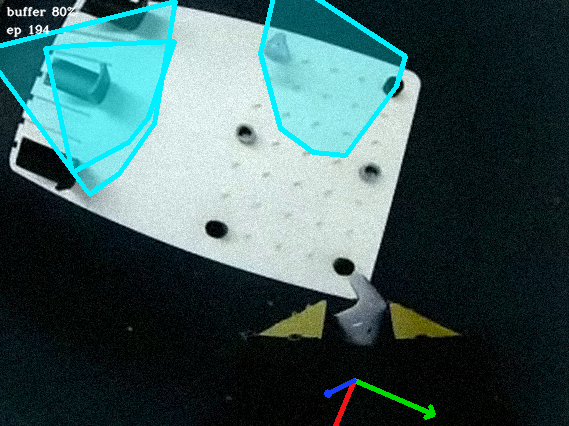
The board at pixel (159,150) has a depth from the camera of 21 centimetres.
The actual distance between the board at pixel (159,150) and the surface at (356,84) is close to 14 centimetres.
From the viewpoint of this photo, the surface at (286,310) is 22 centimetres away.
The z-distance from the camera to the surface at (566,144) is 21 centimetres.
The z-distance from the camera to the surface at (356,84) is 21 centimetres.
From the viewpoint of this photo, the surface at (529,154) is 21 centimetres away.
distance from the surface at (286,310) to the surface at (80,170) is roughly 17 centimetres
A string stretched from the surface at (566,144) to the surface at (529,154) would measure 5 centimetres.
